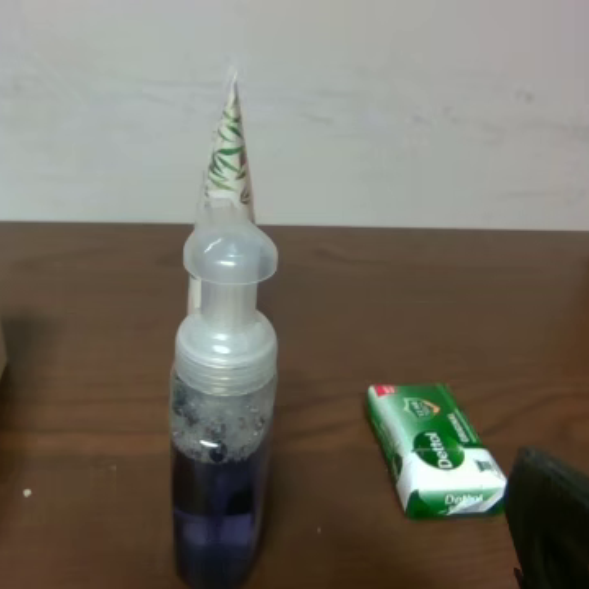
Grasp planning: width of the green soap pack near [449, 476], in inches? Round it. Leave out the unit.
2
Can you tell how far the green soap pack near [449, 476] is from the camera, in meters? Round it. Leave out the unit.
0.28
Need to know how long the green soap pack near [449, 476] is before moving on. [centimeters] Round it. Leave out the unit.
8
